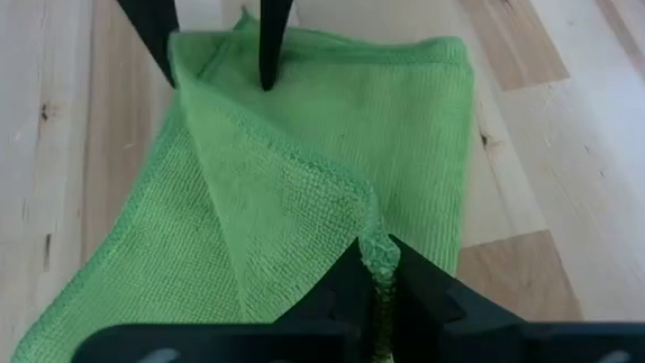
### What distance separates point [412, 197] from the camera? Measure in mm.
153 mm

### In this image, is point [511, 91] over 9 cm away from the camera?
yes

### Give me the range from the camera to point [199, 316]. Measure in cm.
15 cm

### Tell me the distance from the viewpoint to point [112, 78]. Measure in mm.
208 mm

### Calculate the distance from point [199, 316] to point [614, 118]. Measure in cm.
21 cm

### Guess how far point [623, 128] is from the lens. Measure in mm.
169 mm

